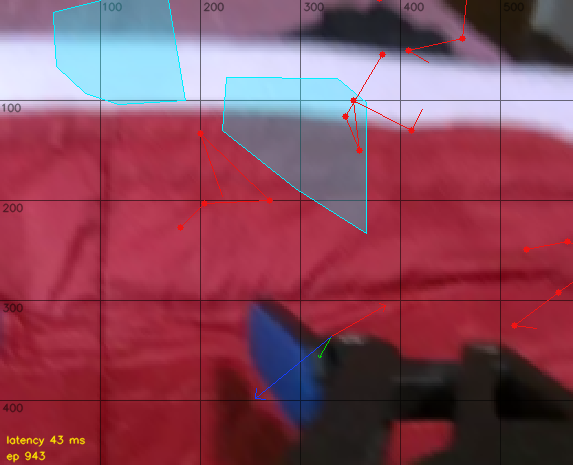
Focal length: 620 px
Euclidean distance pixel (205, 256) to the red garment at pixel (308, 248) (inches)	1.4
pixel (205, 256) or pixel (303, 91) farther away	pixel (303, 91)
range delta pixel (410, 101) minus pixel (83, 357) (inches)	9.0
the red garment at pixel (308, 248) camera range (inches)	8.5
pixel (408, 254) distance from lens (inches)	8.8
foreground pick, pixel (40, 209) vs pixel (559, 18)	pixel (40, 209)
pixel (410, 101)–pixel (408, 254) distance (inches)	8.0
